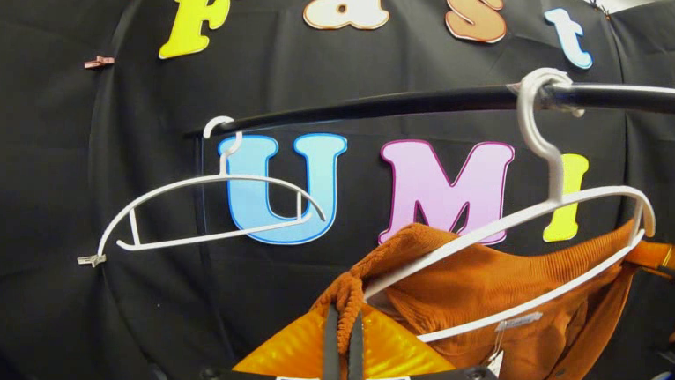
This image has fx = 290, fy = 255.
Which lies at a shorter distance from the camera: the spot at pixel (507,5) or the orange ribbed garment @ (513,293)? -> The orange ribbed garment @ (513,293).
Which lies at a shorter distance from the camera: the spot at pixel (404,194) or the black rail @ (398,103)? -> The black rail @ (398,103).
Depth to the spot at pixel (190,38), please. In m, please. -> 0.640 metres.
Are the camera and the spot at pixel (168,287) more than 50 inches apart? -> No.
